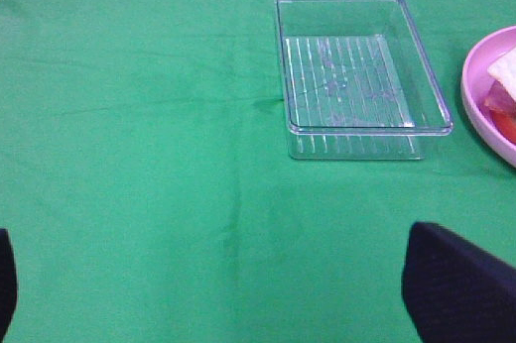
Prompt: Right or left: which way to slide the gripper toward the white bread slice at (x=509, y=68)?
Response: Right.

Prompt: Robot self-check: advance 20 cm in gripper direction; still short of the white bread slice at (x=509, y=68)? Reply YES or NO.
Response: YES.

